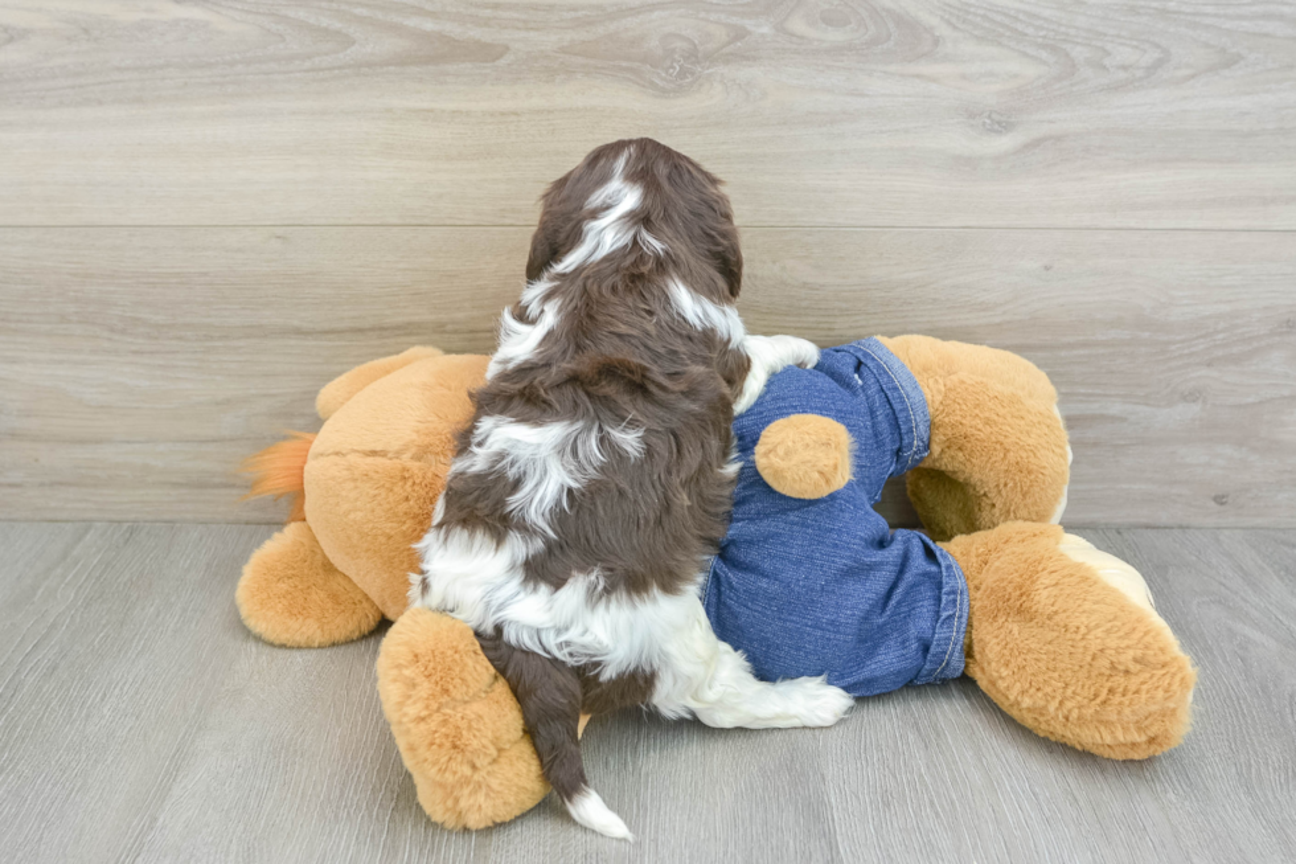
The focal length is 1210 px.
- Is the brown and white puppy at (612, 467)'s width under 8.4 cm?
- No.
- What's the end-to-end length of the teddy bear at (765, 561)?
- Roughly 44.3 cm.
